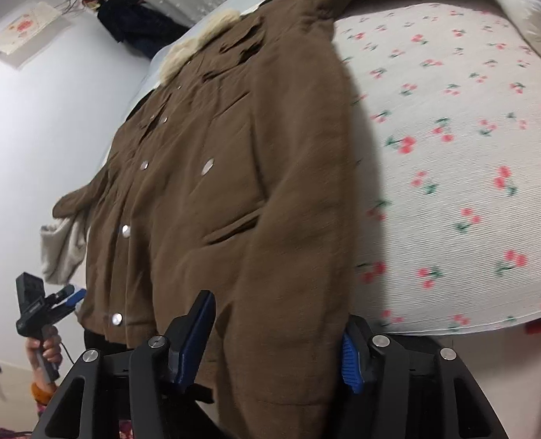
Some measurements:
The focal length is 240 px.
Input: How far off is the surface at (219, 54) from the surface at (339, 99), in inches?
Output: About 14.0 in apart.
Input: how far away is the surface at (253, 177) from the surface at (399, 347)
(in inches)
Output: It comes to 4.9 in.
Input: Is the surface at (366, 420) less than 0.73 in away from where the picture was taken?
Output: No
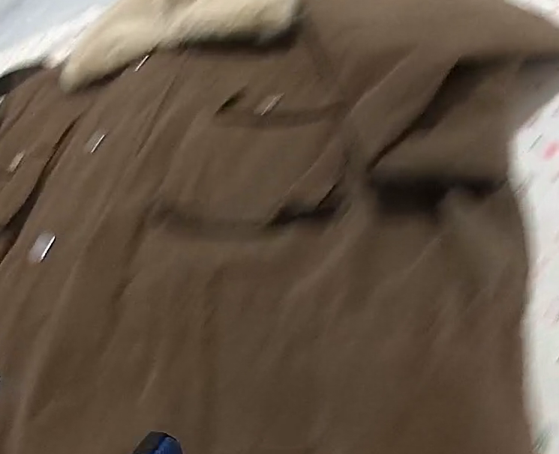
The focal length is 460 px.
Input: How far off is the surface at (551, 336) from the surface at (502, 282), in inches?
Output: About 1.6 in apart.
Input: how far away is the surface at (188, 221) from the surface at (132, 67)
(in inches)
Output: It comes to 9.2 in.
Input: Is the surface at (536, 372) less than 15 in away from where the picture was taken?
Output: Yes
